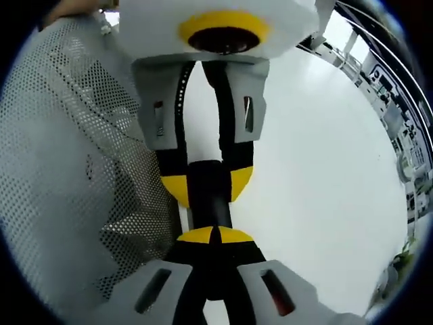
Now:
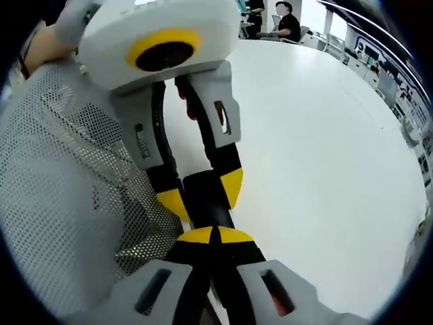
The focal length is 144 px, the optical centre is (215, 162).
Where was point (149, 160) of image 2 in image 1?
[161, 141]
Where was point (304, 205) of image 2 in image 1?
[296, 211]
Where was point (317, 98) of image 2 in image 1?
[325, 113]
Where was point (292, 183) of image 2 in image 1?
[289, 188]
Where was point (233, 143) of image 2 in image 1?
[251, 141]
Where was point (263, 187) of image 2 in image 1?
[262, 186]
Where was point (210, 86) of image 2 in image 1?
[244, 79]
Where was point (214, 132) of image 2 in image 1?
[236, 126]
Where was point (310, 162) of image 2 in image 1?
[309, 172]
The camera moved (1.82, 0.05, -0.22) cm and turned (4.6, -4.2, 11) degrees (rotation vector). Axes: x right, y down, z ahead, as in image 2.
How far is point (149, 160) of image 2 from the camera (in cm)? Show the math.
Match in image 1: (161, 141)
Lens distortion: too large to triangulate
Depth ≈ 9.9 cm
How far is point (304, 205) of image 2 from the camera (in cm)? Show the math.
Match in image 1: (296, 211)
Lens distortion: too large to triangulate
Depth ≈ 14.5 cm
